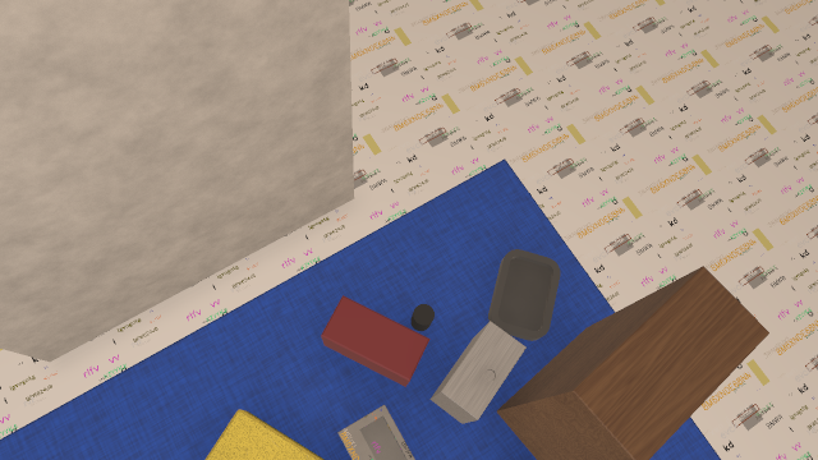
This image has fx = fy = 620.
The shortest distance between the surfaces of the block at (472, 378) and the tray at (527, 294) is 1.8 centimeters.
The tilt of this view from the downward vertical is 20 deg.
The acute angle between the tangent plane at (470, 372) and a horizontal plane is 0 deg.
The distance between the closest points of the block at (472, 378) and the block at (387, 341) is 2.4 centimeters.
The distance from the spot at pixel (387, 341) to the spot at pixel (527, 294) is 14.7 centimeters.
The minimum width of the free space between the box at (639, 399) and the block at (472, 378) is 1.8 centimeters.
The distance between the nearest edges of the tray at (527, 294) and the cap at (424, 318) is 5.3 centimeters.
